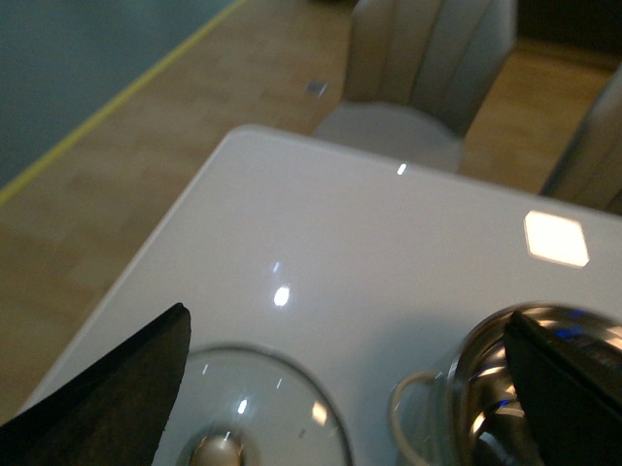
In this picture, how far from the camera is point (444, 451)?
A. 15cm
B. 26cm
C. 9cm
Answer: B
Give me the range from the camera to point (575, 139).
A. 178cm
B. 89cm
C. 355cm
D. 712cm
Answer: B
If you measured straight from point (498, 65) to point (588, 385) with a ruler, what would you get?
A. 243cm
B. 112cm
Answer: B
What distance is there between point (362, 437) and point (444, 451)?
A. 14cm
B. 6cm
Answer: A
camera to point (165, 322) distance pls
A. 9cm
B. 17cm
Answer: A
